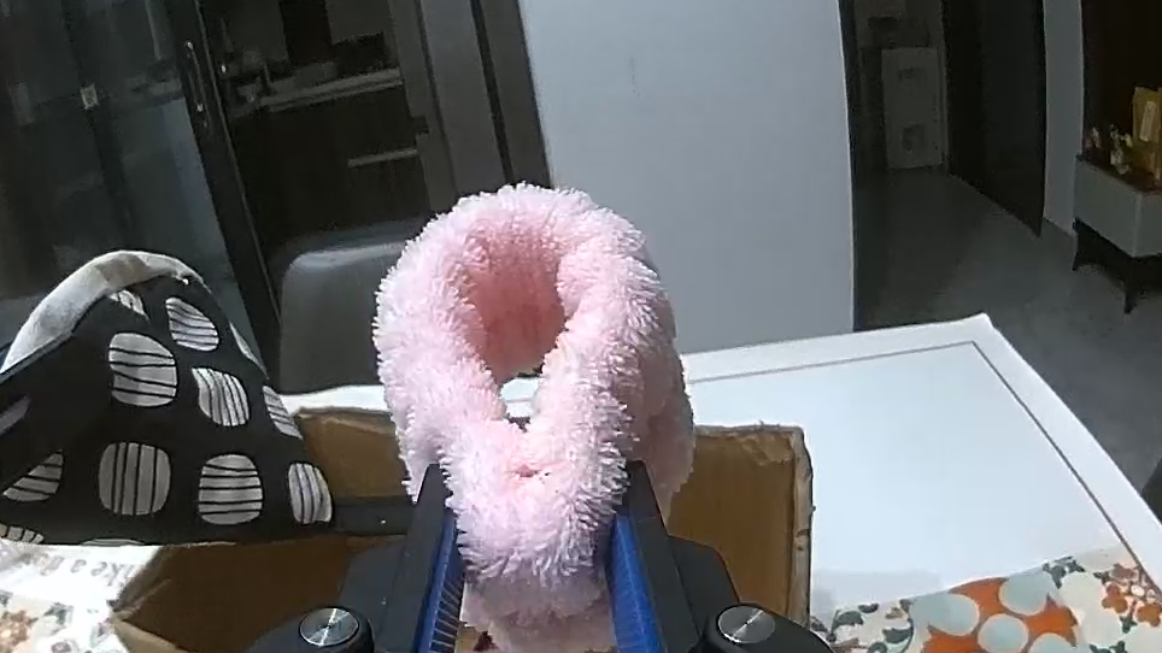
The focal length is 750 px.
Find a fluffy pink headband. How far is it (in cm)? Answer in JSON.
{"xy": [510, 282], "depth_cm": 14.3}
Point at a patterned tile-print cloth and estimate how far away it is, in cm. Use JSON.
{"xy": [1079, 636], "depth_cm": 27.4}
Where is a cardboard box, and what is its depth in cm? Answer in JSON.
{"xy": [189, 609], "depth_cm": 25.8}
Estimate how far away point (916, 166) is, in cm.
317.8
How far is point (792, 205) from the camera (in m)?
1.390
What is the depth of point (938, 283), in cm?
216.8
